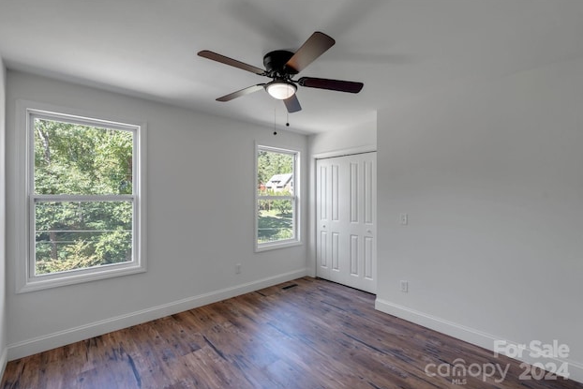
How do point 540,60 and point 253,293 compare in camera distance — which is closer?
point 540,60

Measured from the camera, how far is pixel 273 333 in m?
2.69

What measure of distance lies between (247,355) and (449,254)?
2.14m

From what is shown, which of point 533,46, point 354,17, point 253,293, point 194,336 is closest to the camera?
point 354,17

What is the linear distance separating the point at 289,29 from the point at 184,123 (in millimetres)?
1989

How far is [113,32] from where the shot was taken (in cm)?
174

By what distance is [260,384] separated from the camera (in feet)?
6.46

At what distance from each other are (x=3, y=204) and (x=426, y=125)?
3867mm

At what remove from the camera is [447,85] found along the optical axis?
258 centimetres

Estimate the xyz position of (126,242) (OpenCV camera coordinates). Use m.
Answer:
(-1.79, 0.52, 2.89)

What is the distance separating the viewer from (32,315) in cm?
231

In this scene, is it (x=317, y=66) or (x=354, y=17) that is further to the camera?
(x=317, y=66)

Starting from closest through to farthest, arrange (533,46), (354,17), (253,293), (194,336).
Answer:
(354,17) → (533,46) → (194,336) → (253,293)

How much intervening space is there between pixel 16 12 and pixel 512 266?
396 cm

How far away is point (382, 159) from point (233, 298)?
2632 mm

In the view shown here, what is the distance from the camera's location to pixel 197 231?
10.9 feet

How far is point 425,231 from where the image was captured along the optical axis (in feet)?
9.36

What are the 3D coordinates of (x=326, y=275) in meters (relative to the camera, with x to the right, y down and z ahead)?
(0.58, 1.32, 4.38)

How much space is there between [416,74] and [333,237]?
2.64 m

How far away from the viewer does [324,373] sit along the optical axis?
6.88 feet

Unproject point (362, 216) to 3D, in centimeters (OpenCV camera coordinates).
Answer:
(103, 33, 390)

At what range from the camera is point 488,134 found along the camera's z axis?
8.01ft

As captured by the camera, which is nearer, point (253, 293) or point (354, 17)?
point (354, 17)
